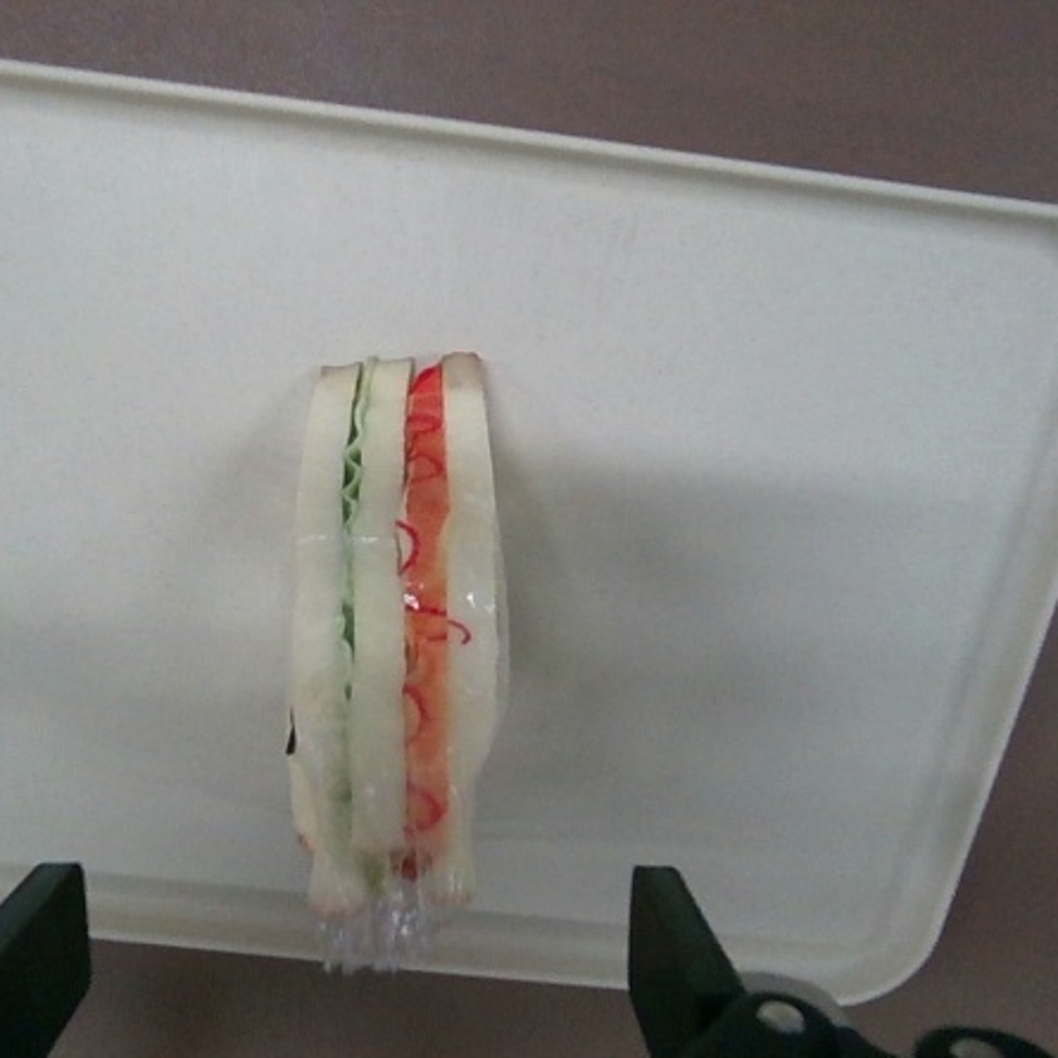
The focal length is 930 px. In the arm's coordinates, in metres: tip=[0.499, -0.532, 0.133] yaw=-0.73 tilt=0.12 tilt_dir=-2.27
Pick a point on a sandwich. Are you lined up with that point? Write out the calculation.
Sandwich: at (393, 643)
Spot straight below the gripper: (377, 768)
Offset right in the picture ≈ 0.004 m
Offset up in the picture ≈ 0.026 m
Picture right, in the arm's axes = (cos(yaw), sin(yaw)) = (cos(-0.73), sin(-0.73)) = (0.745, -0.667)
Picture up, in the arm's axes = (-sin(yaw), cos(yaw)) = (0.667, 0.745)
Move = offset right × picture right + offset up × picture up = 0.004 × (0.745, -0.667) + 0.026 × (0.667, 0.745) = (0.020, 0.017) m
New position = tip + move = (0.499, -0.532) + (0.020, 0.017) = (0.519, -0.515) m
Length of the move = √(0.020² + 0.017²) = 0.026 m
Lined up (within 0.02 m)? 0.026 ≥ 0.02, so no
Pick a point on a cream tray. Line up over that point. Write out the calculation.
Cream tray: at (24, 357)
Spot straight below the gripper: (377, 768)
Offset right in the picture ≈ -0.104 m
Offset up in the picture ≈ 0.085 m
Picture right, in the arm's axes = (cos(yaw), sin(yaw)) = (cos(-0.73), sin(-0.73)) = (0.745, -0.667)
Picture up, in the arm's axes = (-sin(yaw), cos(yaw)) = (0.667, 0.745)
Move = offset right × picture right + offset up × picture up = -0.104 × (0.745, -0.667) + 0.085 × (0.667, 0.745) = (-0.021, 0.133) m
New position = tip + move = (0.499, -0.532) + (-0.021, 0.133) = (0.478, -0.399) m
Length of the move = √((-0.021)² + 0.133²) = 0.135 m
Lined up before moving (within 0.02 m)? 0.135 ≥ 0.02, so no
